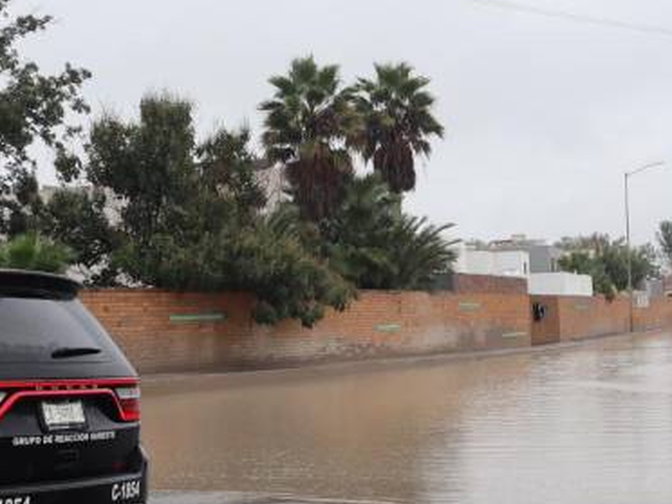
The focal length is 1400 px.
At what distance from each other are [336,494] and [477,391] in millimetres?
16082

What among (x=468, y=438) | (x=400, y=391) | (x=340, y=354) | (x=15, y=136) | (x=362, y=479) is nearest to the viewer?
(x=362, y=479)

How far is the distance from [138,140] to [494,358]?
52.5 feet

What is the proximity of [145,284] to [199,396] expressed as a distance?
1086cm

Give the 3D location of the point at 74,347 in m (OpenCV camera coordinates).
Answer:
(-1.28, 0.47, 6.79)

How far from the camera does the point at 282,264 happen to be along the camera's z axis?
3898 cm

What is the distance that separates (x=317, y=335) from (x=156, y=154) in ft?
30.6

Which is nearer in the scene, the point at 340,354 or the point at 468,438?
the point at 468,438

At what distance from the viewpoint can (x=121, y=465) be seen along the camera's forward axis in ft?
22.7

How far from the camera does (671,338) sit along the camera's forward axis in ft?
227

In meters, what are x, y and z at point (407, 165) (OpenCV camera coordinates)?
(2.57, -3.18, 52.42)

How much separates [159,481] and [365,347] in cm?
3495

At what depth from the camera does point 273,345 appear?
41751mm

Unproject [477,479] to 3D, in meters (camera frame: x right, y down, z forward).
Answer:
(1.31, 2.12, 13.21)

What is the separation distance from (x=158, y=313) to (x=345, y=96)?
15.9 m

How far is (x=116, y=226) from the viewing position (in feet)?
129

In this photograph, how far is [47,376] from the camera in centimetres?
648

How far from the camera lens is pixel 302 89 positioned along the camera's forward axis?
4824cm

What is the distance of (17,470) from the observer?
6262 millimetres

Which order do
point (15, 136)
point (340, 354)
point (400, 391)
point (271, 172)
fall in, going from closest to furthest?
1. point (400, 391)
2. point (15, 136)
3. point (340, 354)
4. point (271, 172)

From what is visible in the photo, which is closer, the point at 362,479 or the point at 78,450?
the point at 78,450

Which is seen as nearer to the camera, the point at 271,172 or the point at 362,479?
the point at 362,479

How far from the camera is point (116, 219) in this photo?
40.2 meters
